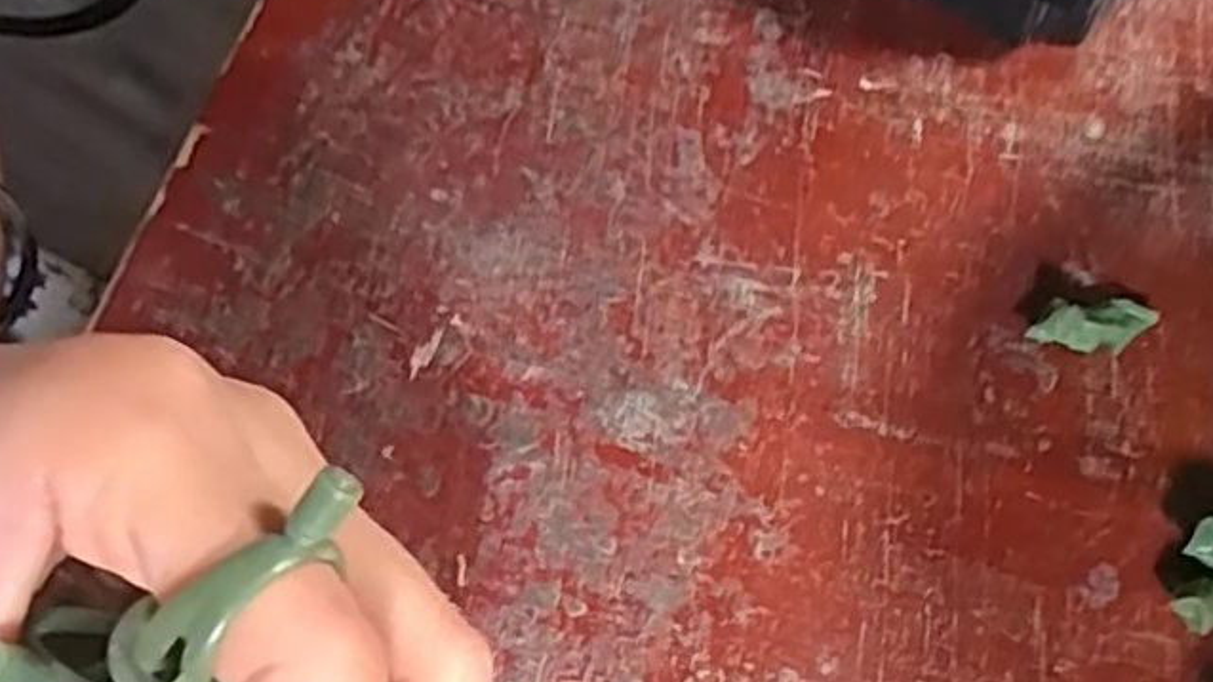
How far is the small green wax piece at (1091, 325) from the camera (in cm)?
20.5
